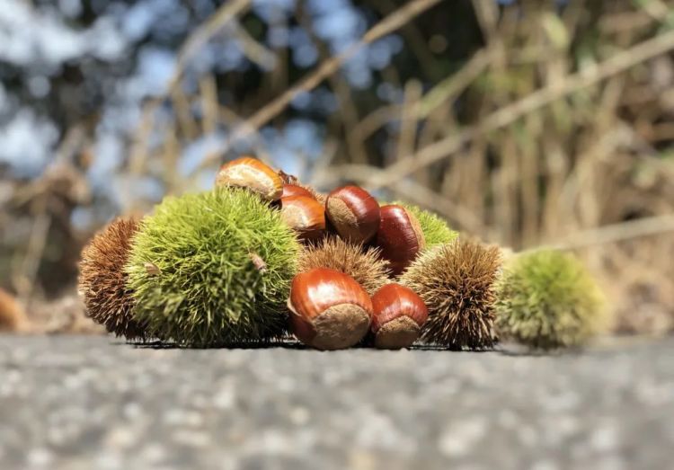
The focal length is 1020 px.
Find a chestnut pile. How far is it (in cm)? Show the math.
Position in the image: (323, 272)
Edges: (83, 254), (600, 297)
Apparent span = √((600 − 83)² + (297 − 254)²) = 519 px
Actual span ≈ 19.6 cm
Distance from the camera = focal length × actual span ÷ apparent span = 1020 × 19.6 ÷ 519 = 38.5 cm
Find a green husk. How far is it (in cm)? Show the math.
Position in the image: (213, 270)
Edges: (130, 284), (297, 253)
Apparent span = √((297 − 130)² + (284 − 253)²) = 170 px
Actual span ≈ 6.3 cm
Distance from the camera = focal length × actual span ÷ apparent span = 1020 × 6.3 ÷ 170 = 37.8 cm
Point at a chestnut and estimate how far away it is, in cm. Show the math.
Position in the image: (329, 309)
Edges: (292, 280), (364, 336)
Apparent span = √((364 − 292)² + (336 − 280)²) = 91 px
Actual span ≈ 3.4 cm
Distance from the camera = focal length × actual span ÷ apparent span = 1020 × 3.4 ÷ 91 = 38.1 cm
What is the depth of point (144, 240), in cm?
38.4
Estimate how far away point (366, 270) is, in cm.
40.3
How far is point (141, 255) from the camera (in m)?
0.382
